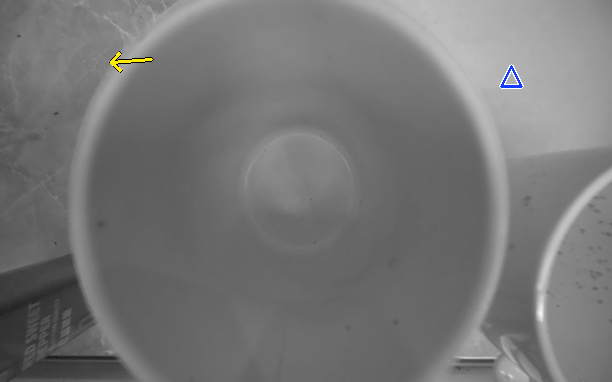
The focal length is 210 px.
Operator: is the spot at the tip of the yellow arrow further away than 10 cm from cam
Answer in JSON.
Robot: {"answer": true}
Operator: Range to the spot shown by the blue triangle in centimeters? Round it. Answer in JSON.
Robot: {"answer_cm": 15}
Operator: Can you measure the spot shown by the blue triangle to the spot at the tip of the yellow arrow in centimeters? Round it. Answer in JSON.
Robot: {"answer_cm": 30}
